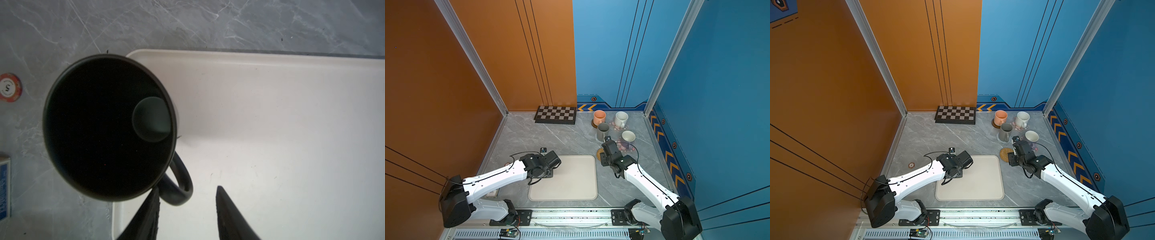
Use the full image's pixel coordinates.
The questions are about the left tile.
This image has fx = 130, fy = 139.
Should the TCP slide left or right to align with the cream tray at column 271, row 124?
Compared with the jaws, the cream tray at column 271, row 124 is off to the right.
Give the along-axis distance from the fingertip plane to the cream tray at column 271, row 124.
Projected onto the approach axis, the distance from the fingertips to the cream tray at column 271, row 124 comes to 93 millimeters.
